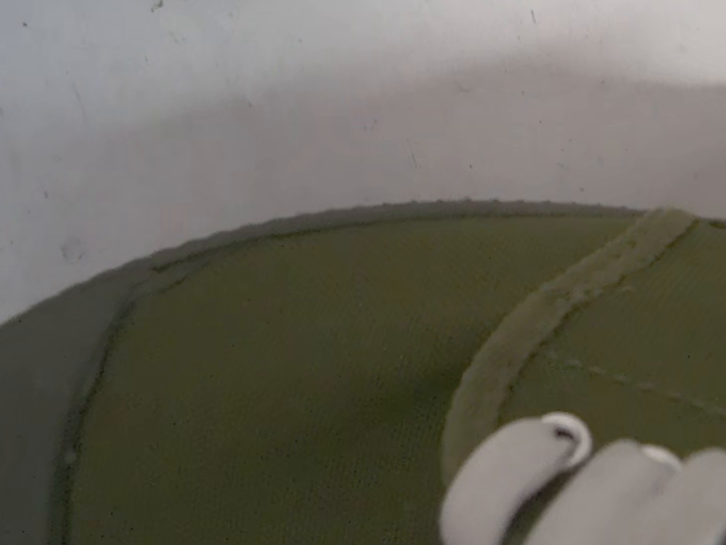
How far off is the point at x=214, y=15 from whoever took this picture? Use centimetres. 15.8 centimetres
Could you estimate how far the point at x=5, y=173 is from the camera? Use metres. 0.163 metres
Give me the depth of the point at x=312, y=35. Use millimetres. 157 millimetres
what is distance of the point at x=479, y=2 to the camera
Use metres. 0.154 metres
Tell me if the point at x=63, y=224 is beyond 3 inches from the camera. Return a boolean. True
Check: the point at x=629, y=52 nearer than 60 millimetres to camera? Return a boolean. False
